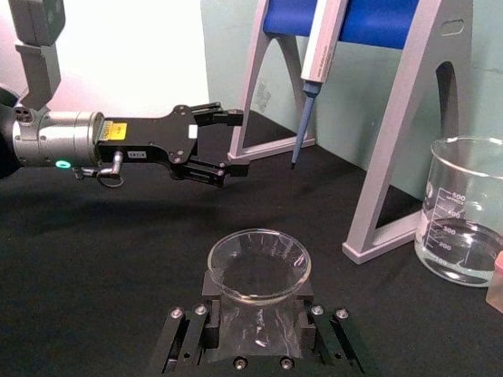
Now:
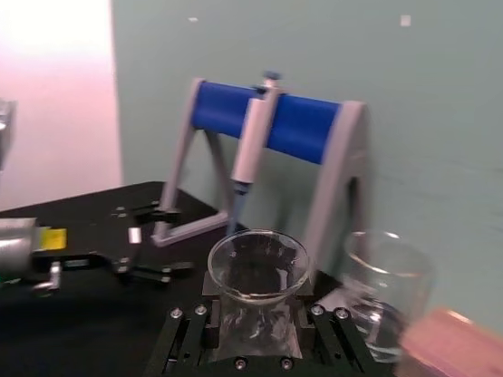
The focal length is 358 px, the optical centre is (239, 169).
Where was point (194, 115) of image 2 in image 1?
[266, 19]
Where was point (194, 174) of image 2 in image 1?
[274, 97]
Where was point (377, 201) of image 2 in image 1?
[482, 103]
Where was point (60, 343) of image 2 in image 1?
[132, 235]
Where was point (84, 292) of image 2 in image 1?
[158, 197]
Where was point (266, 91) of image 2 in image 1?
out of view
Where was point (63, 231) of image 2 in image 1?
[126, 124]
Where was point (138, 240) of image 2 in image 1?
[195, 136]
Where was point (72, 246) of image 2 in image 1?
[132, 138]
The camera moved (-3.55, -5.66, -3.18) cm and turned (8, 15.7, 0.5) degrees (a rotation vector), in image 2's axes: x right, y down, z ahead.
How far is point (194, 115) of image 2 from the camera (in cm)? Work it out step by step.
Match in image 1: (266, 19)
Lens distortion: small
With the camera's turn undone = (266, 19) rotated by (-8, -15.7, -0.5) degrees = (167, 73)
Shift in y = 73 − 115 = -42 px
Pixels from centre = 73 − 169 = -96 px
Depth = (focal length × move down − pixels from centre × move ahead) / shift = (358 × (-5.66) − (-96) × (-3.18)) / (-42) = (-2026.28 − 305.28) / (-42) = -2331.56 / (-42) = 55.5 cm
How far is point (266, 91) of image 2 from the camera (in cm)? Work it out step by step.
Match in image 1: out of view, so can't triangulate
Estimated depth ≈ 41.8 cm
